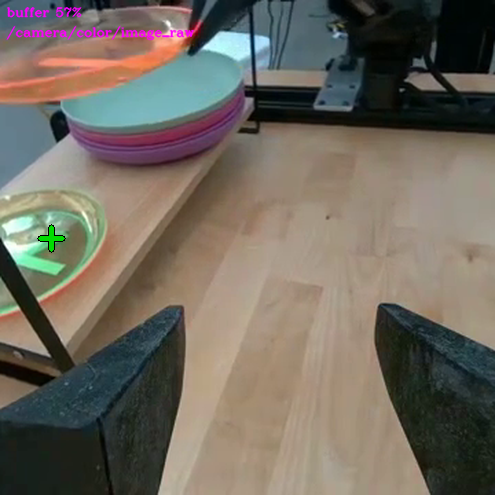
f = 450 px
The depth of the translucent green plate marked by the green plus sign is 14.9 inches.
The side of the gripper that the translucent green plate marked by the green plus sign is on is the left.
